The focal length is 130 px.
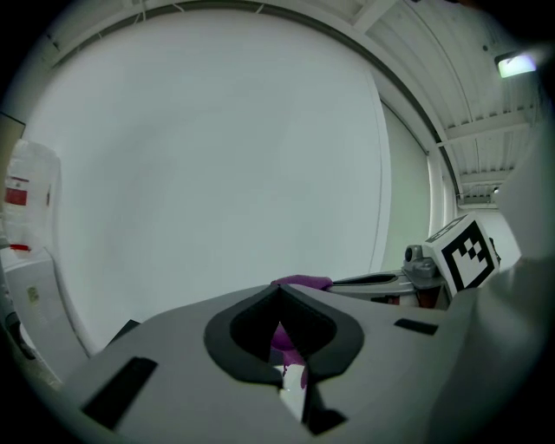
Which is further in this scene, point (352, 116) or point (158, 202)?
point (352, 116)

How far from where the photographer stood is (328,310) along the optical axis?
0.062 meters

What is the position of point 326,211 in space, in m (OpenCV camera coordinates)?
(0.168, -0.037, 0.439)

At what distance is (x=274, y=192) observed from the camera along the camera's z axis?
15.03 inches

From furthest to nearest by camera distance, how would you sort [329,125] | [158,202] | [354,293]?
[329,125]
[158,202]
[354,293]

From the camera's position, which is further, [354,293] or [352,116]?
[352,116]

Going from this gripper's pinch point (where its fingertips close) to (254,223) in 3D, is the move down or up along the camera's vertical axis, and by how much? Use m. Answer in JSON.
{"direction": "up", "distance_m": 0.049}

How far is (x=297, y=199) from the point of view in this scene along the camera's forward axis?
404 millimetres

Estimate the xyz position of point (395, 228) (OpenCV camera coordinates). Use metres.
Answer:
(0.935, 0.054, 0.835)

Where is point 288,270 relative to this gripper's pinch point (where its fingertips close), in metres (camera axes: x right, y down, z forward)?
(0.025, 0.104, 0.298)

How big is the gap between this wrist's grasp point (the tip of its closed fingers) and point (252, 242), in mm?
273

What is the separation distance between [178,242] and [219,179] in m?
0.211

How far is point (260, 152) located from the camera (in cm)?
36.3

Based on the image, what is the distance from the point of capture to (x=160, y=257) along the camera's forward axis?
11.63 inches

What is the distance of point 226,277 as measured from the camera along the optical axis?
1.157 feet

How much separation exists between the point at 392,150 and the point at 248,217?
52.23 inches

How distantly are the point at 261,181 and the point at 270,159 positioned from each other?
74mm

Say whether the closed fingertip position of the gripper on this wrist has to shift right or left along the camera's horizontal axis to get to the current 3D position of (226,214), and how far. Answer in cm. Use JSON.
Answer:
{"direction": "left", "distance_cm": 15.0}

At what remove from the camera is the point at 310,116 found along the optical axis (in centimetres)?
40.9

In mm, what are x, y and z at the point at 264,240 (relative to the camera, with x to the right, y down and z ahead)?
(-39, 56, 380)

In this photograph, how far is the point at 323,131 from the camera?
425 millimetres

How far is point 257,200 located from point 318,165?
248 mm

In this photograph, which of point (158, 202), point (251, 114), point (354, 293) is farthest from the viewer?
point (251, 114)

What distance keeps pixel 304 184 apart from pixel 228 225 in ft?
0.876

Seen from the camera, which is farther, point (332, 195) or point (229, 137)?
point (332, 195)

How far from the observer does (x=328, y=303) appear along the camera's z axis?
6.6cm
